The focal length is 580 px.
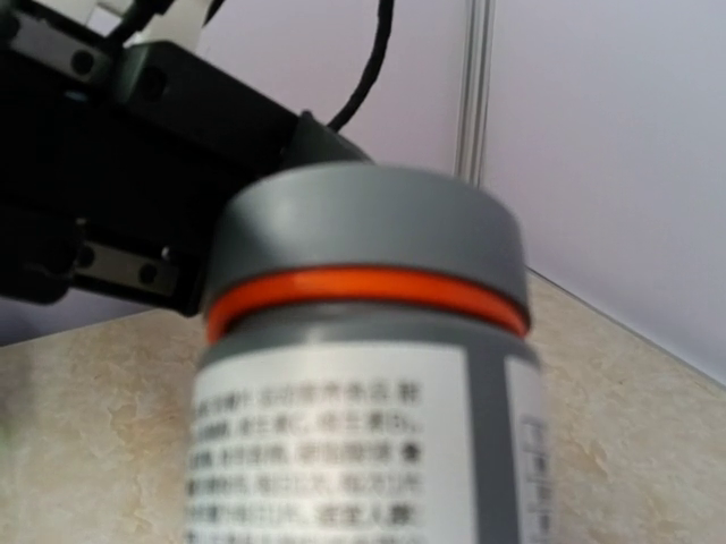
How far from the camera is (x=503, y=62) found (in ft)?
2.717

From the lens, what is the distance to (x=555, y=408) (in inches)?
21.78

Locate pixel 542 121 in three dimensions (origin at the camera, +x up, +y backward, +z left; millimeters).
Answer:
(215, -788, -264)

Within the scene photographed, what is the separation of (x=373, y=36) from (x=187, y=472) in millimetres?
603

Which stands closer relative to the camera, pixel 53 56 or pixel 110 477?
pixel 53 56

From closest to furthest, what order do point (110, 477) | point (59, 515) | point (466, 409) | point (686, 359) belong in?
1. point (466, 409)
2. point (59, 515)
3. point (110, 477)
4. point (686, 359)

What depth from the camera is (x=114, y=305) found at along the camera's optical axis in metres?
0.713

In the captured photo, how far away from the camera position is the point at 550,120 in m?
0.774

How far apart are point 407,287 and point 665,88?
0.680 m

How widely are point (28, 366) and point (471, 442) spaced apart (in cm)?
66.1

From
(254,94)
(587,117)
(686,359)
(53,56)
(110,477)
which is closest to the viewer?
(53,56)

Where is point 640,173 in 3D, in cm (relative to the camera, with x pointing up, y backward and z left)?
(12.2, -66.5, -34.9)

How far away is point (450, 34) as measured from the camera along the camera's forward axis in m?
0.831

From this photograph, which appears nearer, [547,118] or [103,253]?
[103,253]

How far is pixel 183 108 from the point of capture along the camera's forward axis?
0.427ft

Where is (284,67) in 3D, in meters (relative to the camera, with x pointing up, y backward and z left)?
(0.265, -0.720, 0.094)

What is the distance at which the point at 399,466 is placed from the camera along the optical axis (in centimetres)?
5.6

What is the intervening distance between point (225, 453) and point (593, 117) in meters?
0.753

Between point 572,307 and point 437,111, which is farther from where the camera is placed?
point 437,111

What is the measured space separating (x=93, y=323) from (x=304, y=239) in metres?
0.733

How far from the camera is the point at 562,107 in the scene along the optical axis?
0.750 metres

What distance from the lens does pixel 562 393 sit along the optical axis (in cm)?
57.4

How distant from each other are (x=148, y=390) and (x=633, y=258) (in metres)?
0.601
